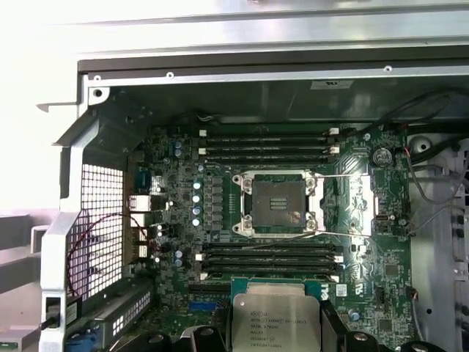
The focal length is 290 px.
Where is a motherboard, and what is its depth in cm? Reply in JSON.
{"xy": [302, 203], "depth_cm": 31.9}
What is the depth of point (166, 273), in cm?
33.0
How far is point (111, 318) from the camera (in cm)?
23.5
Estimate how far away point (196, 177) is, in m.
0.332
